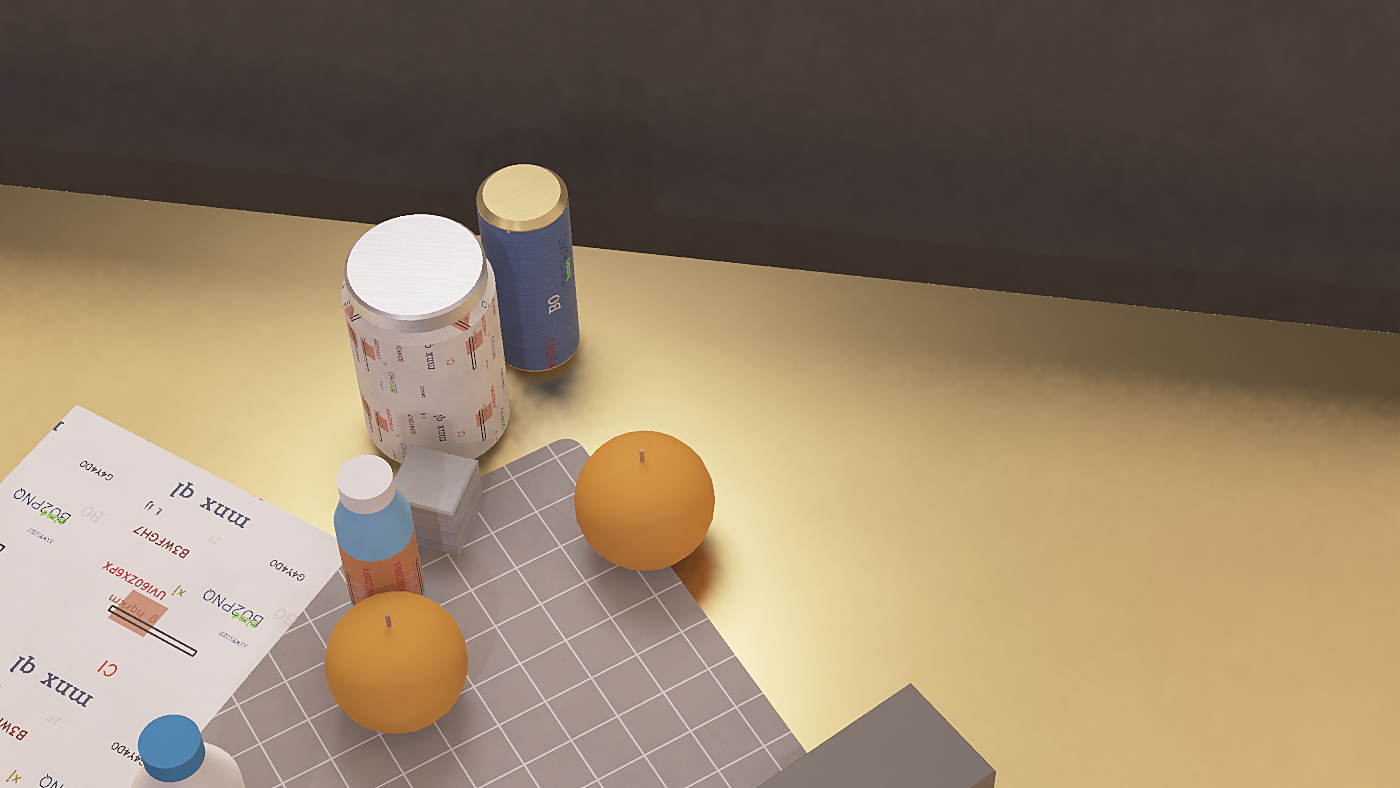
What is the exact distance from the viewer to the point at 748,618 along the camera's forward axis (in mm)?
1426

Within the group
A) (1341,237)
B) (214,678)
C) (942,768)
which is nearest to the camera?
(942,768)

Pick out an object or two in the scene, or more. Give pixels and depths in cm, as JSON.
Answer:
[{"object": "bottle", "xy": [375, 531], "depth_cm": 135.5}, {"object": "jar", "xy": [426, 337], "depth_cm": 140.3}]

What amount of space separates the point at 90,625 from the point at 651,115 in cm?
49.5

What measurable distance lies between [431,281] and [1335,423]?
545 millimetres

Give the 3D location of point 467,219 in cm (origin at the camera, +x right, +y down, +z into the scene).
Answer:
(-16.2, -12.2, 175.9)

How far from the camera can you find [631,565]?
1.418 m

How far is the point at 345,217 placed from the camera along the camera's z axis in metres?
1.777

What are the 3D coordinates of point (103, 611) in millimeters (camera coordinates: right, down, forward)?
(-339, 124, 1436)

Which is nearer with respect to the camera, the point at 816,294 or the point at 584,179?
the point at 816,294

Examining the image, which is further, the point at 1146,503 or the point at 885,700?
the point at 1146,503

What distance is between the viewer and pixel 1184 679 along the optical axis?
1396mm

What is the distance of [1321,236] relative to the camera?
1639 mm

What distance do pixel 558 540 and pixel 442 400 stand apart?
4.17 inches

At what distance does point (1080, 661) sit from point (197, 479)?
1.727ft

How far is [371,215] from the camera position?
1771 mm

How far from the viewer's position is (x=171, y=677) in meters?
1.408

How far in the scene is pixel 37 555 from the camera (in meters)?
1.462
